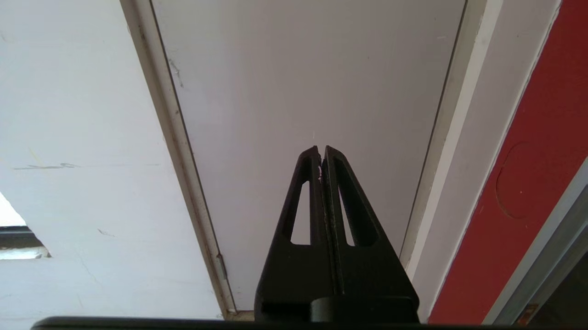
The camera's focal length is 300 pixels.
Question: Quick one: depth of the spot at column 52, row 221? Answer in mm. Leave out the unit.
Answer: 734

Question: Tell me how far it is between the spot at column 311, row 134 and the spot at column 438, row 159. Answer in mm. Leave out the unit.
Answer: 287

Question: depth of the spot at column 62, row 220
Answer in mm. Leave out the unit.
Answer: 729

Question: What distance separates the spot at column 436, row 126 from the spot at column 211, row 56? Answer in mm. Leave out the unit.
Answer: 461

Question: does the spot at column 438, row 159 sit closer to the lens than the spot at column 211, row 56 does
Yes or no?
Answer: No.

Question: What's the range from the camera to the spot at column 311, row 134? Answer in mm. Leave out the unit.
Answer: 619

Question: How far is the spot at column 143, row 31 away from the spot at column 52, row 221? Answer in mm. Leave out the unit.
Answer: 554

